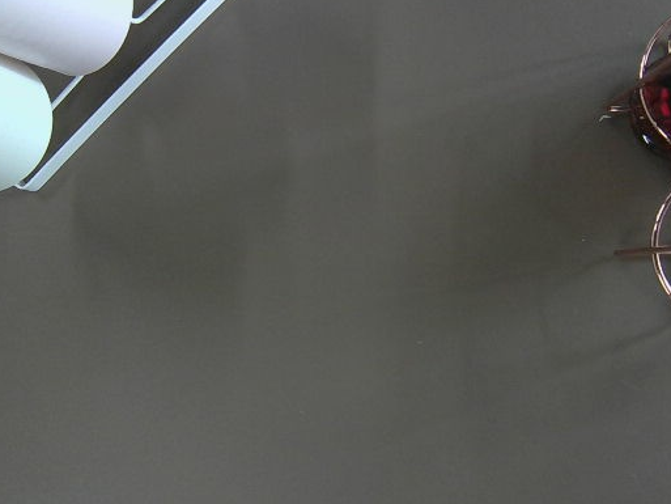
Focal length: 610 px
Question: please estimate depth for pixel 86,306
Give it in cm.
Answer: Around 40.3 centimetres

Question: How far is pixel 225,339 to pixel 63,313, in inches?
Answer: Around 4.3 inches

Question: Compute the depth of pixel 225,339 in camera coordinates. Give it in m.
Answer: Around 0.394 metres

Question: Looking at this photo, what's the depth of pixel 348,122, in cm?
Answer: Around 38.9 centimetres

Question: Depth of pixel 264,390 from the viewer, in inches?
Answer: Around 15.4 inches

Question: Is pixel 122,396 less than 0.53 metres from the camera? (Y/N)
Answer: Y

